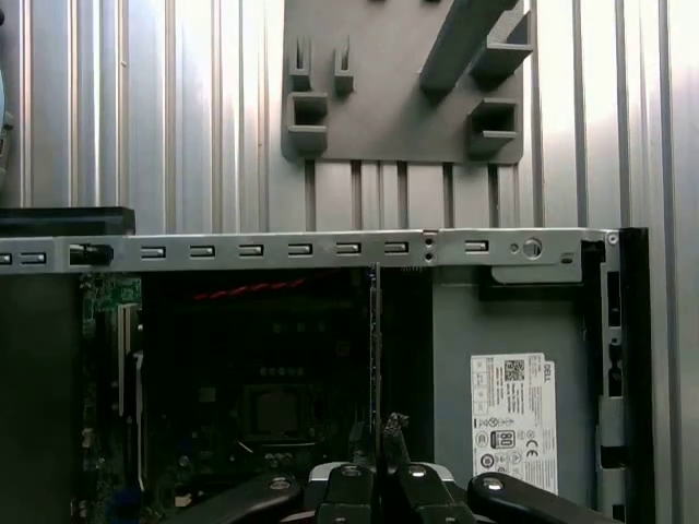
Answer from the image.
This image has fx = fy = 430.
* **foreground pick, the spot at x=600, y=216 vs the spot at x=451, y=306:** the spot at x=451, y=306
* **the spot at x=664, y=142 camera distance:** 38 centimetres
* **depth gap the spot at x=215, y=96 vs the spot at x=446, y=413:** 15 centimetres
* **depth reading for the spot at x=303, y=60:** 34 centimetres
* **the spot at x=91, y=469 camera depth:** 34 centimetres
